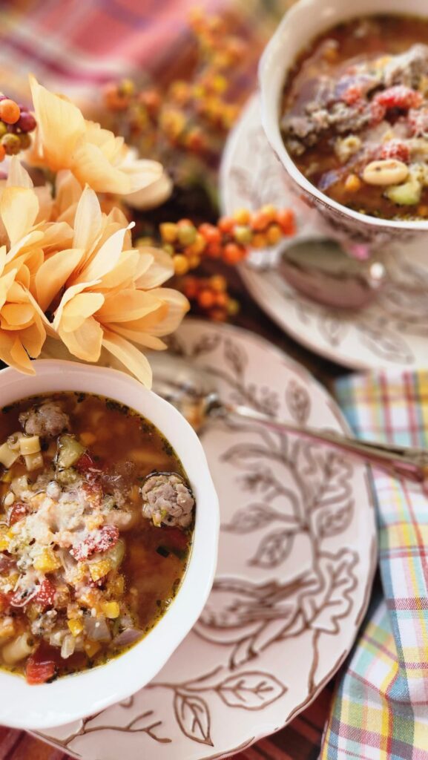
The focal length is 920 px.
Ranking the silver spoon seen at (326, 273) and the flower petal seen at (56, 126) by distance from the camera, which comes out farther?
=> Probably the silver spoon.
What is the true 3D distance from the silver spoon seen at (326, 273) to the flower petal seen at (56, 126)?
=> It's about 17.0 centimetres.
